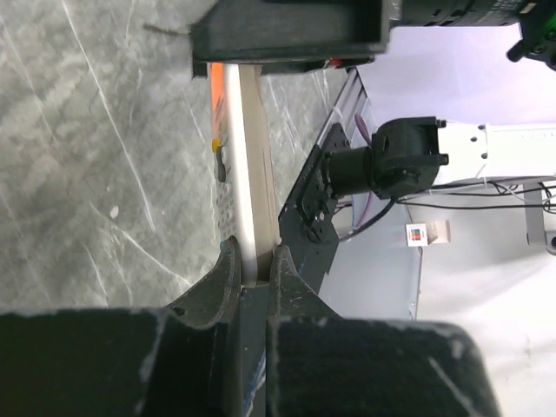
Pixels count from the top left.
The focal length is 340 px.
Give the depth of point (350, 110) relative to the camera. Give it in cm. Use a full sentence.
Along the camera's viewing axis, point (350, 110) is 60.6 cm out.
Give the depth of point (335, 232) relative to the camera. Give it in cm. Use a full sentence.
Along the camera's viewing axis, point (335, 232) is 48.1 cm out.
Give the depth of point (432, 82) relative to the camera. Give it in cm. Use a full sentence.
Along the camera's viewing axis, point (432, 82) is 62.6 cm out.
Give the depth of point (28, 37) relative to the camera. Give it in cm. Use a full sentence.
Along the camera's viewing axis, point (28, 37) is 19.0 cm out.
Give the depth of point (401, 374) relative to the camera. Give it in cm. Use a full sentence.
Along the camera's viewing axis, point (401, 374) is 3.1 cm out.
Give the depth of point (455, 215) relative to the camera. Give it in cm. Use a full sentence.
Along the camera's viewing axis, point (455, 215) is 92.2 cm out.
